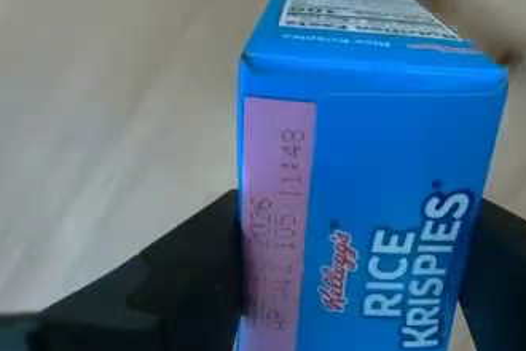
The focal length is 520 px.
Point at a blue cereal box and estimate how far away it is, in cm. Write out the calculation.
Pixel: (373, 94)
Opposite edges: (239, 180), (481, 195)
Size in the image = √((481 - 239)² + (195 - 180)²) = 242 px
Real size ≈ 4.0 cm
Depth = focal length · real size / size in the image = 520 · 4.0 / 242 = 8.6 cm
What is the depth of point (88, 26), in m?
0.23
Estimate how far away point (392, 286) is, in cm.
9.2
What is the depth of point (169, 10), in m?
0.24
